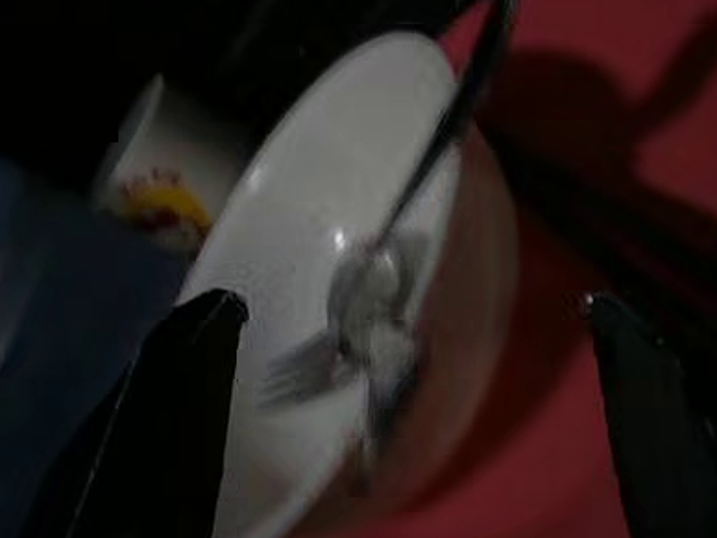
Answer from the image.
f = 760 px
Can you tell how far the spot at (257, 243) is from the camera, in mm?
Maybe 273 millimetres.
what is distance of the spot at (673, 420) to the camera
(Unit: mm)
80 millimetres from the camera.
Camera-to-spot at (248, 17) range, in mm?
430 millimetres or so.
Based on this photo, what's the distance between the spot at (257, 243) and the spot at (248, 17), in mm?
About 210 millimetres.
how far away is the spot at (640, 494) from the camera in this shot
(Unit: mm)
Depth: 87 millimetres.
